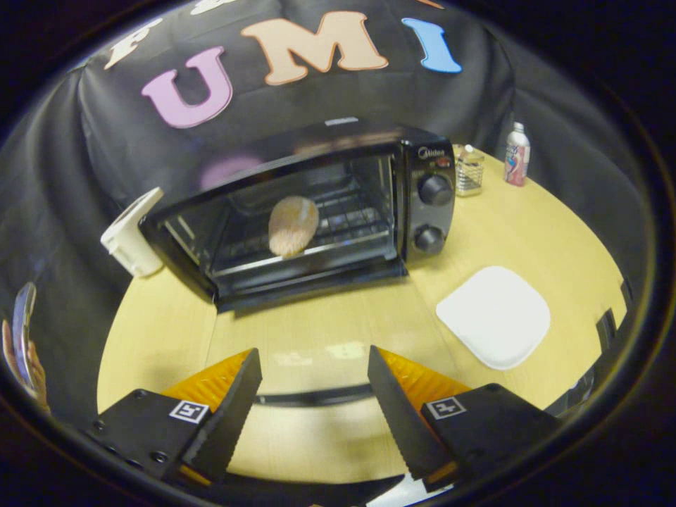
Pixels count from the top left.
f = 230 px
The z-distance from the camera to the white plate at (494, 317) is 0.232 m.
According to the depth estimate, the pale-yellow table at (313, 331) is 0.262 m from the camera.
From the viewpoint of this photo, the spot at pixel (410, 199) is 0.213 m away.
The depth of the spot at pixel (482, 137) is 0.618 m.
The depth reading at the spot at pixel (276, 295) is 0.273 m.
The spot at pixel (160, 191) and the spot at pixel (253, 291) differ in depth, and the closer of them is the spot at pixel (253, 291).
